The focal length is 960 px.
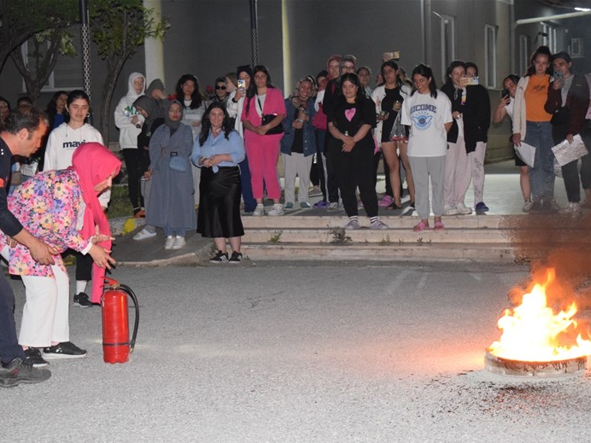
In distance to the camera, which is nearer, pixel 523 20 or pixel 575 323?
pixel 575 323

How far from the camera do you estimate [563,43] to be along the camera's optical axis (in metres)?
32.2

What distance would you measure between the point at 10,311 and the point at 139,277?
4.60 metres

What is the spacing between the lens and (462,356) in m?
7.02

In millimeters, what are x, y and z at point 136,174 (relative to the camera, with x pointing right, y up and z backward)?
(-2325, 686, -13972)

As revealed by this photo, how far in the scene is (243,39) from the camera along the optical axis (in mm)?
22065

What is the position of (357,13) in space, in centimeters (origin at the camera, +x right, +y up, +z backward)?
(145, 490, -2257)

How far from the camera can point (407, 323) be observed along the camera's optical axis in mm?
8239

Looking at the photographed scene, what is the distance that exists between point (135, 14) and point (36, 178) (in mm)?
14060

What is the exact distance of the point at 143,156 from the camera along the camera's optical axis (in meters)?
13.6

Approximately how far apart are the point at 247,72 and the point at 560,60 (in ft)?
14.1

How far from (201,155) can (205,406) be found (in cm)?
605

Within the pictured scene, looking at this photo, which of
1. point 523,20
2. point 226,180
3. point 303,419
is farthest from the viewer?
point 523,20

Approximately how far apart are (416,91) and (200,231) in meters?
3.24

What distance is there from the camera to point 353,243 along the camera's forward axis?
489 inches

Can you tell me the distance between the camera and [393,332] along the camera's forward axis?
789 cm

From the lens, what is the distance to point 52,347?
7.28 m

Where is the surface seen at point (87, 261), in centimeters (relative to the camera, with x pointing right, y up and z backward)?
(-205, -40, -944)

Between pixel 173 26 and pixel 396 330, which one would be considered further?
pixel 173 26

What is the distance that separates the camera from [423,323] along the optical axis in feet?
27.0

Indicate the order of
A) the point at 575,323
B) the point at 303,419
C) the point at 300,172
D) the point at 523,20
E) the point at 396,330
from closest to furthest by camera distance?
1. the point at 303,419
2. the point at 575,323
3. the point at 396,330
4. the point at 300,172
5. the point at 523,20

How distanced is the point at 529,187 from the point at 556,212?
2.98ft

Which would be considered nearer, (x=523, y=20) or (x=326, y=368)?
(x=326, y=368)
